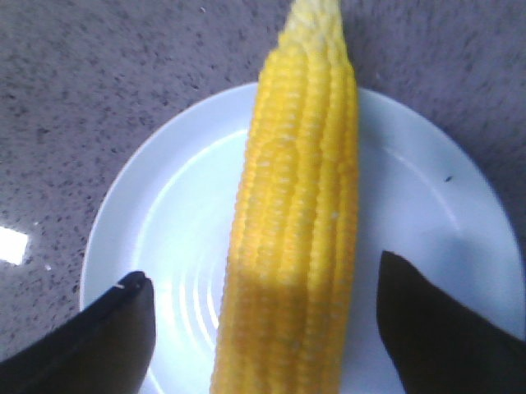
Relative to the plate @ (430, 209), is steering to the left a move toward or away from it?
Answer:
away from
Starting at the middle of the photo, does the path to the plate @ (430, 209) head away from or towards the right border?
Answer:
towards
